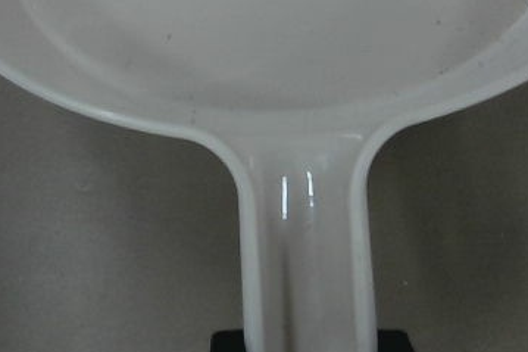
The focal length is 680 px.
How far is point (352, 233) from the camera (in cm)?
15.3
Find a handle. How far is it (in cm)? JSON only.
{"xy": [302, 189], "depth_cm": 15.8}
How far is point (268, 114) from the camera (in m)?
0.21
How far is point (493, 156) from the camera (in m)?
0.23
